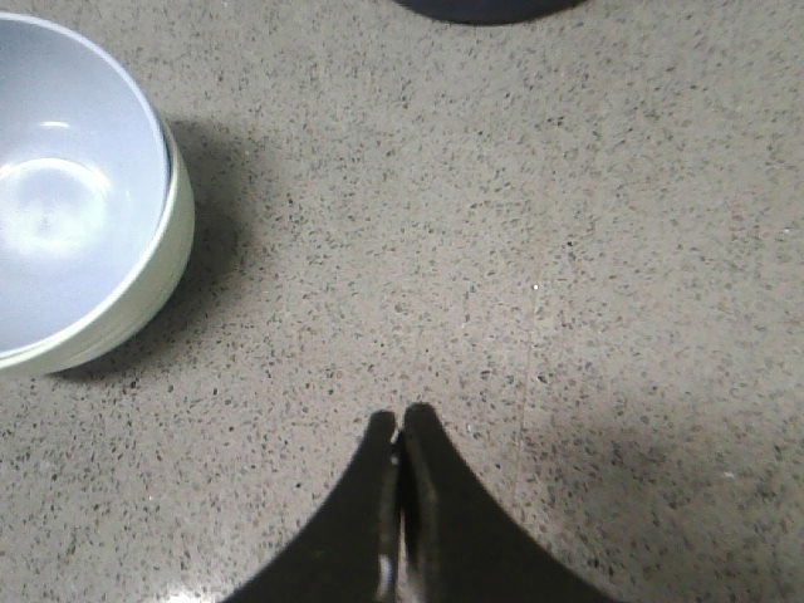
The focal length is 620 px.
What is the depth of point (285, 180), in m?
0.30
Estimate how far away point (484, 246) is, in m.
0.27
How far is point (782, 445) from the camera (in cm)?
21.9
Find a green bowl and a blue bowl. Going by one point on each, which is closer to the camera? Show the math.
Green bowl: pixel (170, 251), depth: about 23.7 cm
Blue bowl: pixel (63, 207), depth: about 28.8 cm
Comparison: 23.7 < 28.8
Closer: green bowl
